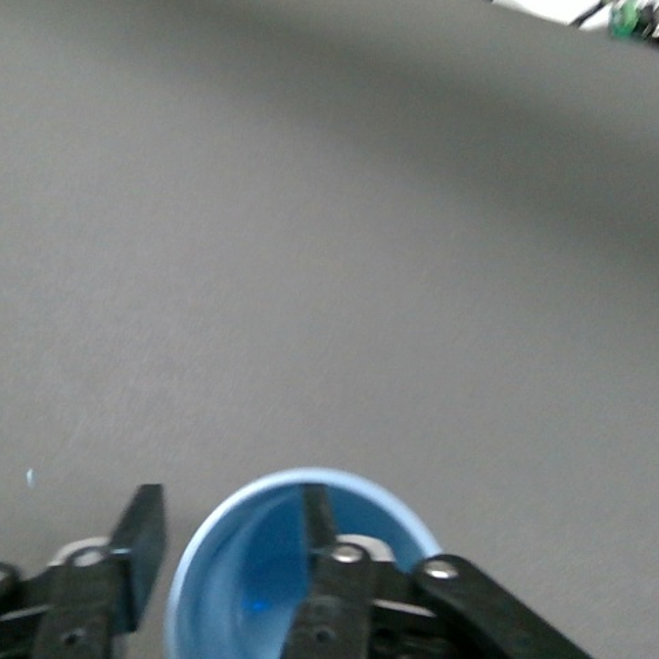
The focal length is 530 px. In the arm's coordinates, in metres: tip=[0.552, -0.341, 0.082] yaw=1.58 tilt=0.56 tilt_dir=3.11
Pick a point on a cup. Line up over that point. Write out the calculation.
Cup: at (239, 586)
Going straight down, the gripper lands at: (234, 540)
Error right in the picture: about 0.001 m
Error up in the picture: about -0.013 m
Picture right, in the arm's axes = (cos(yaw), sin(yaw)) = (cos(1.58), sin(1.58)) = (-0.009, 1.000)
Picture up, in the arm's axes = (-sin(yaw), cos(yaw)) = (-1.000, -0.009)
Move = error right * picture right + error up * picture up = 0.001 * (-0.009, 1.000) + (-0.013) * (-1.000, -0.009) = (0.013, 0.001) m
Target = tip + move = (0.552, -0.341) + (0.013, 0.001) = (0.565, -0.340) m
Distance to move = sqrt(0.013^2 + 0.001^2) = 0.013 m
Lined up before moving (within 0.02 m)? 0.013 < 0.02, so yes
